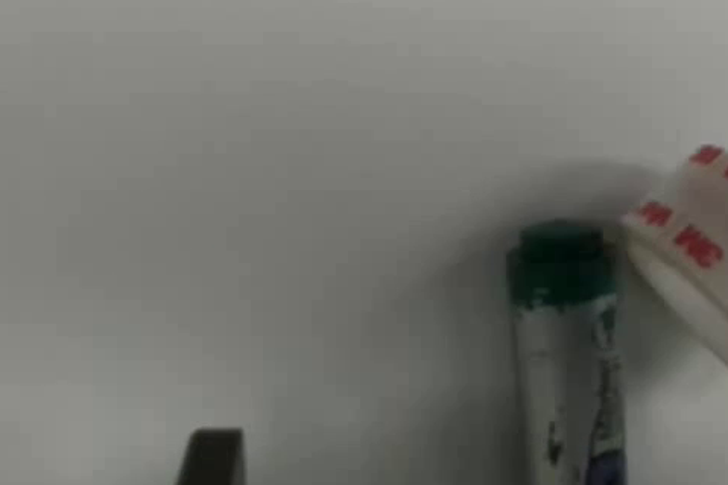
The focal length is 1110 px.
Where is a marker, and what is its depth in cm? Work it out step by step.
Position in the image: (561, 292)
Edge pixels: (531, 470), (624, 463)
Span in pixels = sqrt((624 - 531)^2 + (470 - 463)^2) = 93 px
True span ≈ 1.7 cm
Depth = focal length * true span / span in pixels = 1110 * 1.7 / 93 = 20.3 cm
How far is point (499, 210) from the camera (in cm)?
20.2
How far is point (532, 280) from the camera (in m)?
0.189
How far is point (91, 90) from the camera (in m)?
0.189
